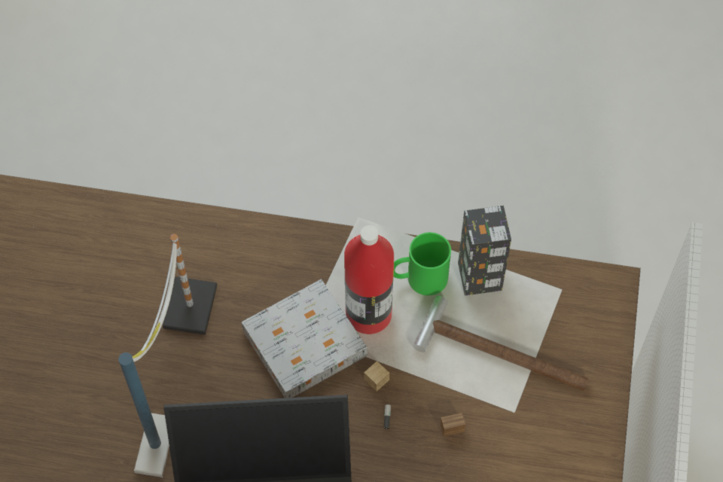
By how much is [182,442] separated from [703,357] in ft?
4.597

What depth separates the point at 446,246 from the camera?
270.1 centimetres

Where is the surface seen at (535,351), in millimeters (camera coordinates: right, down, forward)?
(323, 206, 2702)

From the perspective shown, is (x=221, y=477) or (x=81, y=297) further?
(x=81, y=297)

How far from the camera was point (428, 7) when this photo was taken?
3.853 meters

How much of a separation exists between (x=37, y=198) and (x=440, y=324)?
84.0 centimetres

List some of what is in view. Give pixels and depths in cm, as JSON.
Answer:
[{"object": "box", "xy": [304, 339], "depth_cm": 267.2}, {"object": "hammer", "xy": [489, 346], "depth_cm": 268.0}]

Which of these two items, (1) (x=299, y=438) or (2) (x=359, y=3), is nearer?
(1) (x=299, y=438)

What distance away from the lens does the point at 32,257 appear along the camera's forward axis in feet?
9.186

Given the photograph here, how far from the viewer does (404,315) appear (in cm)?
273.8

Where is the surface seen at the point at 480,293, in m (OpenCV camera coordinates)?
(0.227, 0.100, 2.758)

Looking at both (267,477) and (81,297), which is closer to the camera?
(267,477)

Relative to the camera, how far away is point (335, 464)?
100.45 inches

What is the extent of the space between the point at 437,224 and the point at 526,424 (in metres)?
0.982

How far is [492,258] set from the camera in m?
2.640

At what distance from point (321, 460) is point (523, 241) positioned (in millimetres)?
1138

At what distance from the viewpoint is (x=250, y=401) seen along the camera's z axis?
2.457 metres

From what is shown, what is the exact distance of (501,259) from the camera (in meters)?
2.648
